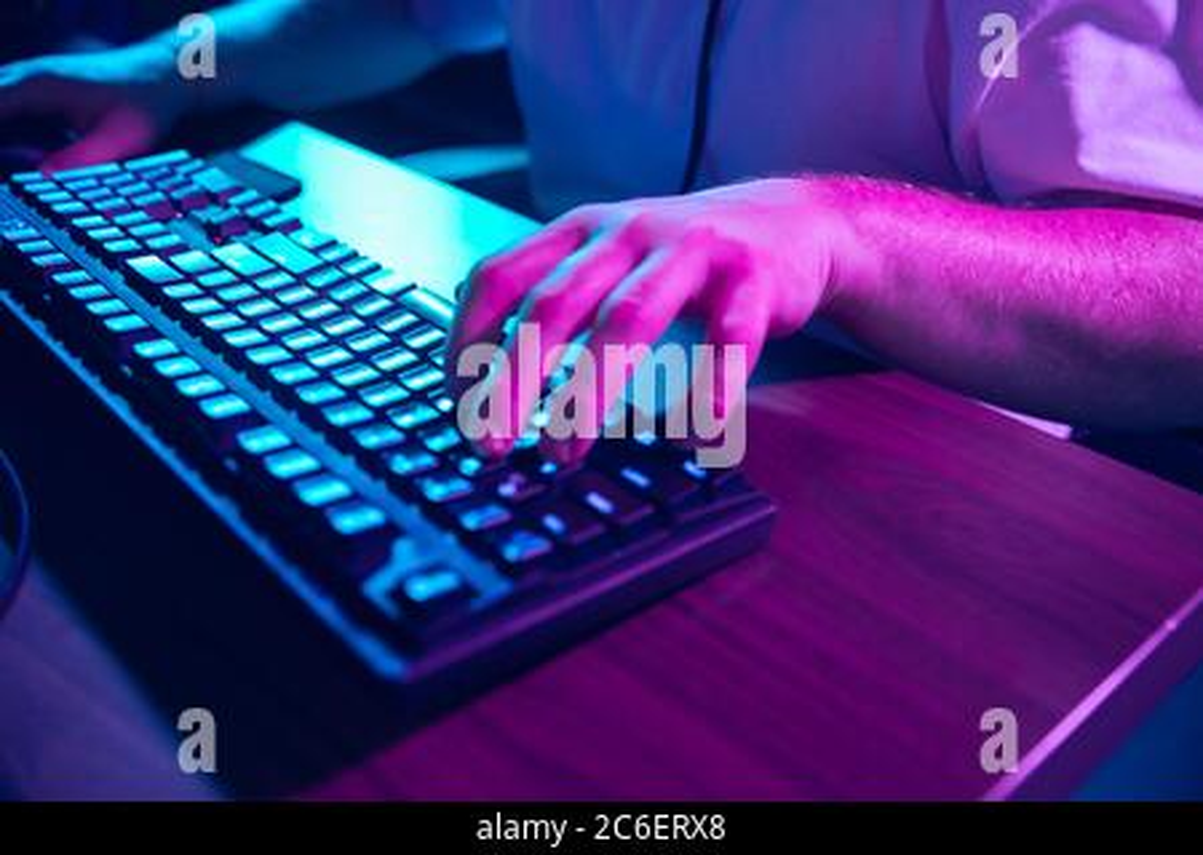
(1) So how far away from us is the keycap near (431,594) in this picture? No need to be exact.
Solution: 33 cm
